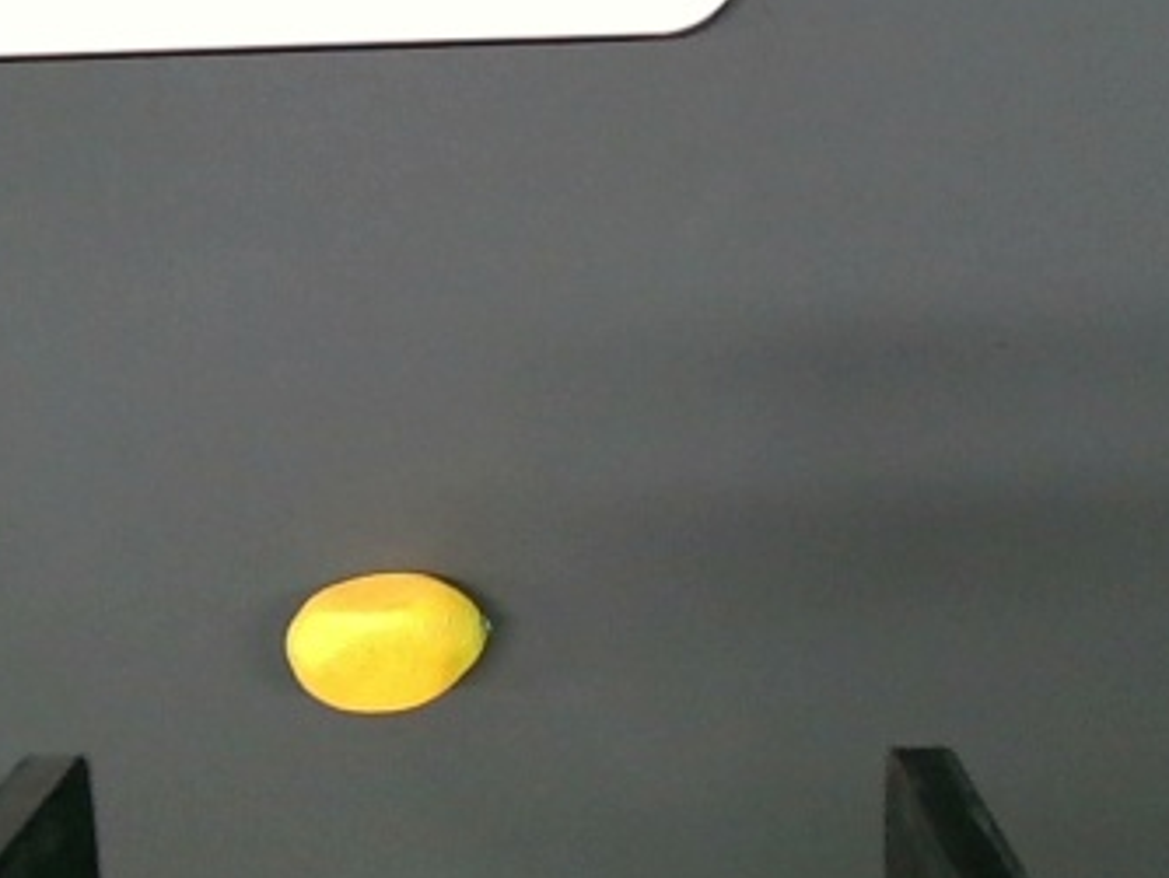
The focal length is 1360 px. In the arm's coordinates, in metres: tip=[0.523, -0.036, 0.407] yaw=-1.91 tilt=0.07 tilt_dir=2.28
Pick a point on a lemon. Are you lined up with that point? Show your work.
Lemon: pixel (383, 638)
Going straight down, the gripper lands at: (579, 227)
Error right in the picture ≈ -0.082 m
Error up in the picture ≈ -0.166 m
Picture right, in the arm's axes = (cos(yaw), sin(yaw)) = (cos(-1.91), sin(-1.91)) = (-0.333, -0.943)
Picture up, in the arm's axes = (-sin(yaw), cos(yaw)) = (0.943, -0.333)
Move = error right × picture right + error up × picture up = -0.082 × (-0.333, -0.943) + (-0.166) × (0.943, -0.333) = (-0.129, 0.133) m
Goal = tip + move = (0.523, -0.036) + (-0.129, 0.133) = (0.394, 0.097) m
Distance to move = √((-0.129)² + 0.133²) = 0.185 m
Lined up (within 0.02 m)? 0.185 ≥ 0.02, so no
